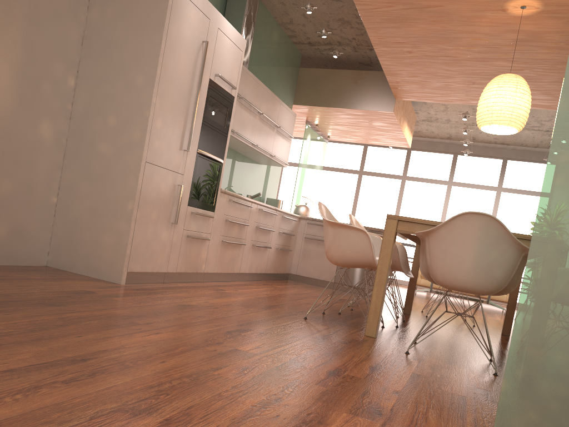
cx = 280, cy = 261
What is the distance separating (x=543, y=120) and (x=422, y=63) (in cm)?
423

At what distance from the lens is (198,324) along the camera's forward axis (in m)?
2.61

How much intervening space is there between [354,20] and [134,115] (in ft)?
12.6

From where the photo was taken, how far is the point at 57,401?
4.21 ft

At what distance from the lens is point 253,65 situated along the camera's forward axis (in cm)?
621

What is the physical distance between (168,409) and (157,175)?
2621 mm

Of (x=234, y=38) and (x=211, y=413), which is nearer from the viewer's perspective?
(x=211, y=413)

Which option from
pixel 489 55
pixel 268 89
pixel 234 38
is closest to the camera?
pixel 234 38

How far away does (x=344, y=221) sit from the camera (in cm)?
1177

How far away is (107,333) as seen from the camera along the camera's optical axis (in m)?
2.08

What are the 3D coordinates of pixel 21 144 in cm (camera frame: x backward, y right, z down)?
(-339, -179, -81)

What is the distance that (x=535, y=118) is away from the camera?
8519 millimetres

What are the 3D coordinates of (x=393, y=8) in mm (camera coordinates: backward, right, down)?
(-4499, 1031, -2315)

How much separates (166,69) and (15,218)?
1508 mm

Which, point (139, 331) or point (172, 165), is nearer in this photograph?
point (139, 331)

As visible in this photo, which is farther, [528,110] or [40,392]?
[528,110]

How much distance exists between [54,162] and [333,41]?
4676 mm

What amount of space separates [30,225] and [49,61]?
118cm

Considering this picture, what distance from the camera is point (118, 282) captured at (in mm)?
3537

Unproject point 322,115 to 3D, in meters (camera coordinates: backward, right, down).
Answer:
(-7.90, 0.67, -2.35)

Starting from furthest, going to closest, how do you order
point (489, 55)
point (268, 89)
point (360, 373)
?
point (268, 89) → point (489, 55) → point (360, 373)

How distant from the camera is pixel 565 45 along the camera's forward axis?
4596 mm

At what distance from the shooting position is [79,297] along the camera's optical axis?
2769mm
